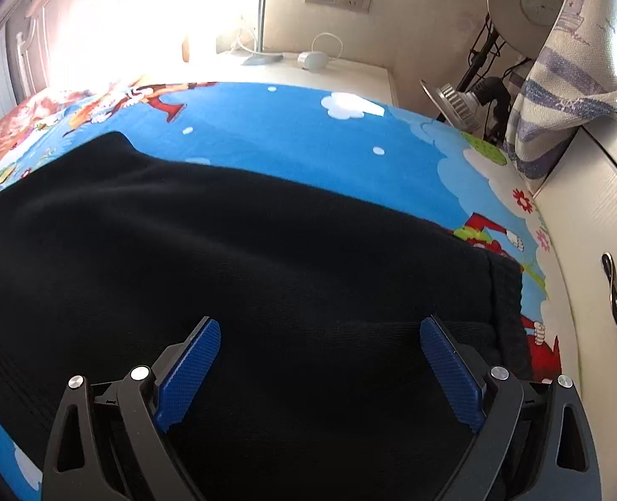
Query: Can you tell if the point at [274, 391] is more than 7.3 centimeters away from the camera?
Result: yes
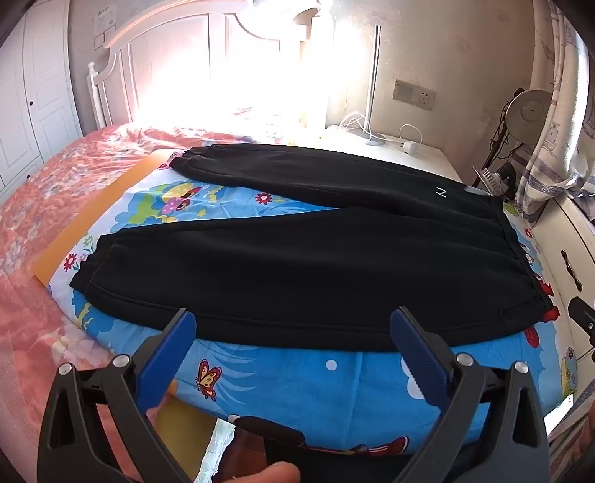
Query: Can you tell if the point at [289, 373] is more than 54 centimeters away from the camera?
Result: no
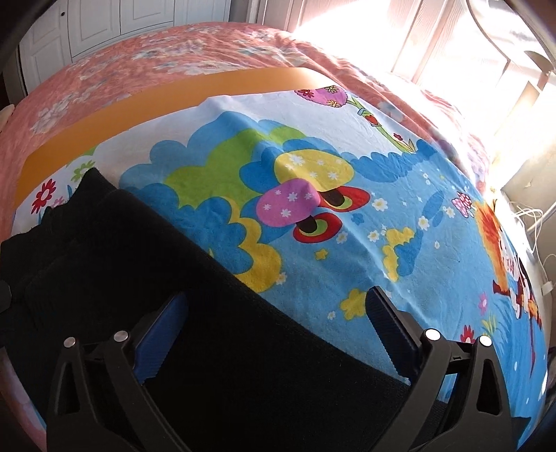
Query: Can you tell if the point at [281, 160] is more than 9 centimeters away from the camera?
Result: yes
